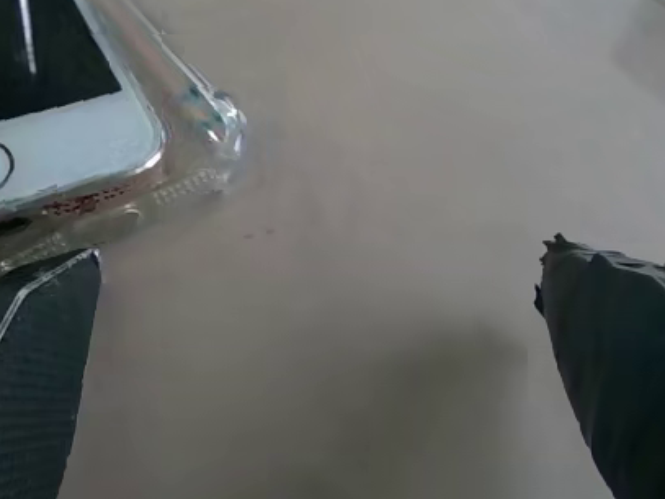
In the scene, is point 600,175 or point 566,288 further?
point 600,175

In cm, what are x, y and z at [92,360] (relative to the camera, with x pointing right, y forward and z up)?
(-3.8, 9.8, -1.7)

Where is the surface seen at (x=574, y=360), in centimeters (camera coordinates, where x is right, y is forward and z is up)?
(3.3, 9.5, -1.5)

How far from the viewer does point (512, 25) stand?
0.541ft

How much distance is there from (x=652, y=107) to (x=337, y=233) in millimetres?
87

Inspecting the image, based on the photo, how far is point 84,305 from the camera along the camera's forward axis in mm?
86

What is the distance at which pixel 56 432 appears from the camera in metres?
0.08

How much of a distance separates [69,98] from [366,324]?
64 millimetres

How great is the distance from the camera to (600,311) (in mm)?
89

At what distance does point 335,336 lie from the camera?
4.23 inches

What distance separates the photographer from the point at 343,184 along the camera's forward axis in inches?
4.90

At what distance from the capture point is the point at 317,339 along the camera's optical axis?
107 millimetres

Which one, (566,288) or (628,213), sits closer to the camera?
(566,288)

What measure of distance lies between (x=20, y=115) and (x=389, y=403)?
0.253 ft

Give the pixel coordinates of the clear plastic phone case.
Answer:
(209,120)

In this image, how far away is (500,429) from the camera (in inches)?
3.93
